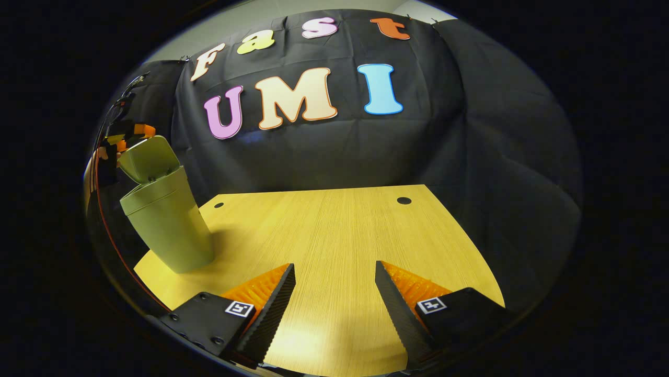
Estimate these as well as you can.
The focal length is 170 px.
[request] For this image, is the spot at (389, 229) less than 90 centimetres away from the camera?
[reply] yep
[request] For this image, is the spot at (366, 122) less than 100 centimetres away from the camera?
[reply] yep
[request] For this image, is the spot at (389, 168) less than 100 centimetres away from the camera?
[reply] yep
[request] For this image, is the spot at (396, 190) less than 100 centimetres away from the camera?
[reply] yep
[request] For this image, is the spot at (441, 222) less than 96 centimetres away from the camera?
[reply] yep
